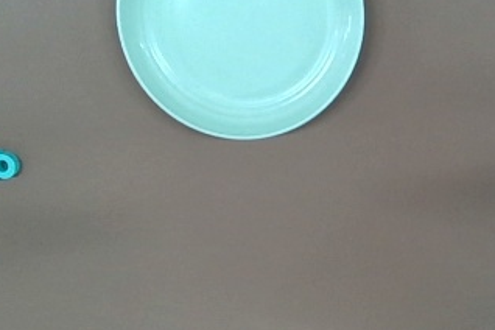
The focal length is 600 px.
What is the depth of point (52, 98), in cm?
52.9
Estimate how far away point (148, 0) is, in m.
0.493
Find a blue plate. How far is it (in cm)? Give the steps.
Pixel: (242, 5)
Edges: (117, 14), (363, 14)
Apparent size = 363 - 117 = 246 px
Actual size: about 19.7 cm
Depth = focal length * actual size / apparent size = 600 * 19.7 / 246 = 48.0 cm
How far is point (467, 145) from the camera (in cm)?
53.6
